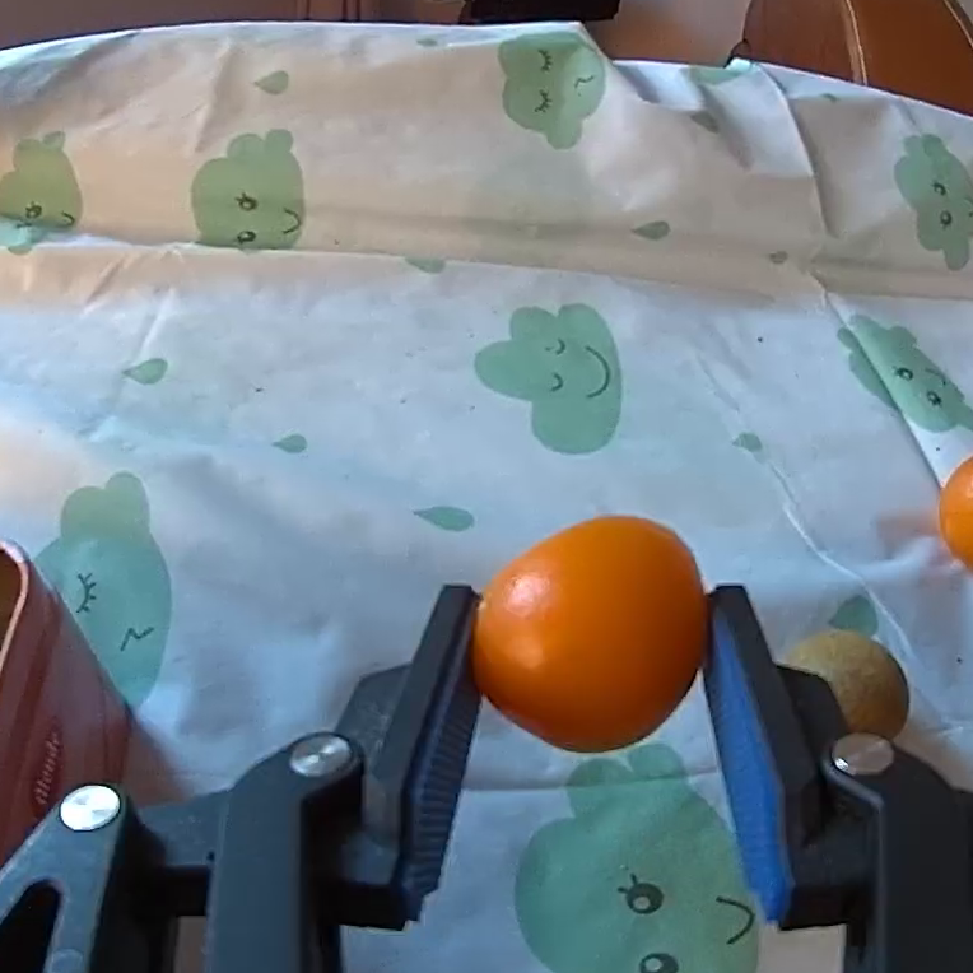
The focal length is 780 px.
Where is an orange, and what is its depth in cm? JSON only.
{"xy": [590, 629], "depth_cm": 10.2}
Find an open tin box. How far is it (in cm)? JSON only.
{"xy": [14, 694], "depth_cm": 8.7}
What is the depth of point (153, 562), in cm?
15.3
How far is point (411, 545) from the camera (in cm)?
17.3
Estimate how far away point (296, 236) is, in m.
0.261
